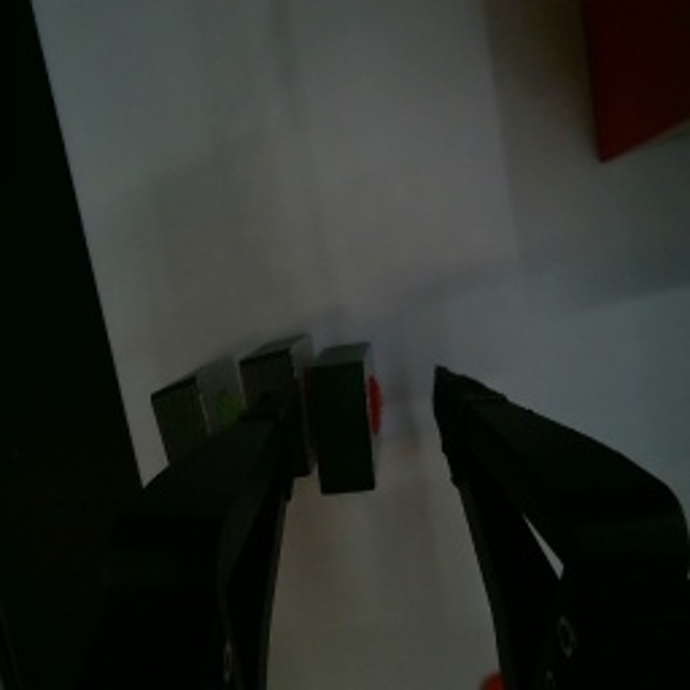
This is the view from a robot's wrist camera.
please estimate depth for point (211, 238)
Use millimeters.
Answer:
about 188 mm
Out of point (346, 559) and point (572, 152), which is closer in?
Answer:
point (572, 152)
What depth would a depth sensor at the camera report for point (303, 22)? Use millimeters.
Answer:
about 174 mm
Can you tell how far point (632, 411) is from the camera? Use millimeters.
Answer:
about 177 mm
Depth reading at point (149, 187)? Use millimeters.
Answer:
about 189 mm
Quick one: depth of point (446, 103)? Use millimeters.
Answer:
about 171 mm
